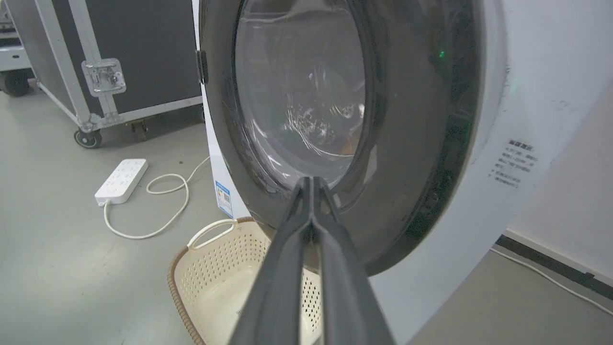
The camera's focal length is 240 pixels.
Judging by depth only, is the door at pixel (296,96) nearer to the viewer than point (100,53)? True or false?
true
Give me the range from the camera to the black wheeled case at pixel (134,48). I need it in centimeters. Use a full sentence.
The camera sees the black wheeled case at pixel (134,48) at a depth of 90.7 centimeters.
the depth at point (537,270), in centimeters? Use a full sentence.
Measured from the camera, point (537,270) is 68.5 centimeters away.
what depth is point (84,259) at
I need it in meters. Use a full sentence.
The distance from the camera to point (84,259) is 0.600 meters.
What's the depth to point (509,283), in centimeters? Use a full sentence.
Along the camera's viewing axis, point (509,283) is 65.2 centimeters out.
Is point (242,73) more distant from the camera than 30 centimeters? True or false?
true
